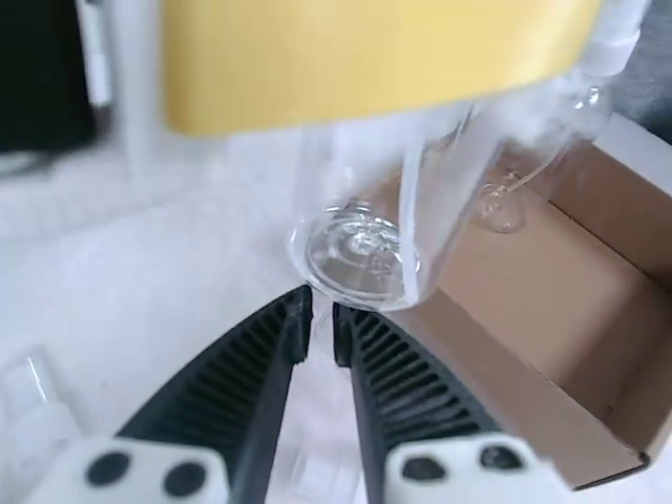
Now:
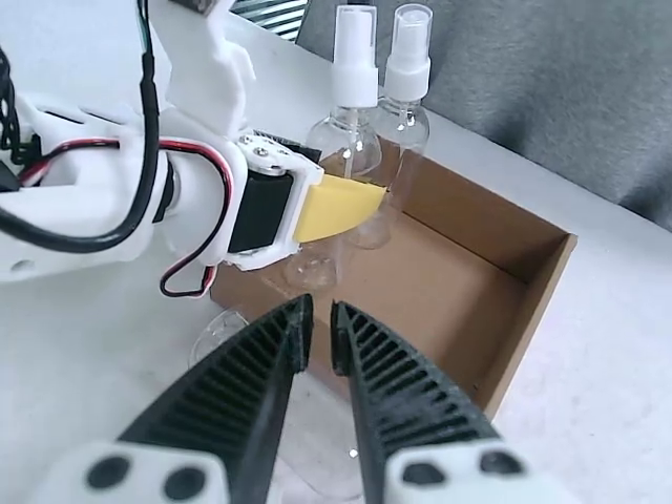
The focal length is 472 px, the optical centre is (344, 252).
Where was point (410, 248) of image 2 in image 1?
[546, 240]
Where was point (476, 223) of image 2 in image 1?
[634, 224]
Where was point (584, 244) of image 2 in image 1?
out of view
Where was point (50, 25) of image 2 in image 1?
out of view
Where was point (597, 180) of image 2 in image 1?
out of view
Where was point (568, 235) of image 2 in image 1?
out of view
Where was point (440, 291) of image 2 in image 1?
[578, 293]
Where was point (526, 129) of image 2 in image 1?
out of view
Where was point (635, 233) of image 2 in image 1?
out of view
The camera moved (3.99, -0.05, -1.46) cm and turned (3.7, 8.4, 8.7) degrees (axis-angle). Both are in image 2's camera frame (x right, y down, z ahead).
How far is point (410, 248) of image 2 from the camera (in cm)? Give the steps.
Same point in image 1: (546, 240)
Lens distortion: small
Corrected for the turn = (546, 240) rotated by (-3.7, -8.4, -8.7) degrees = (467, 246)
Disparity in x = 467 - 410 = 57 px
Pixels from centre = 467 - 344 = 123 px
Depth = (focal length * move right - pixels from centre * move ahead) / disparity = (472 * 3.99 - 123 * (-1.46)) / 57 = (1883.28 - (-179.58)) / 57 = 2062.86 / 57 = 36.2 cm
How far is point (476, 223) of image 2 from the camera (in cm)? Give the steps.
Same point in image 1: (634, 224)
Lens distortion: small
Corrected for the turn = (634, 224) rotated by (-3.7, -8.4, -8.7) degrees = (541, 220)
Disparity in x = 541 - 476 = 65 px
Pixels from centre = 541 - 344 = 197 px
Depth = (focal length * move right - pixels from centre * move ahead) / disparity = (472 * 3.99 - 197 * (-1.46)) / 65 = (1883.28 - (-287.62)) / 65 = 2170.9 / 65 = 33.4 cm
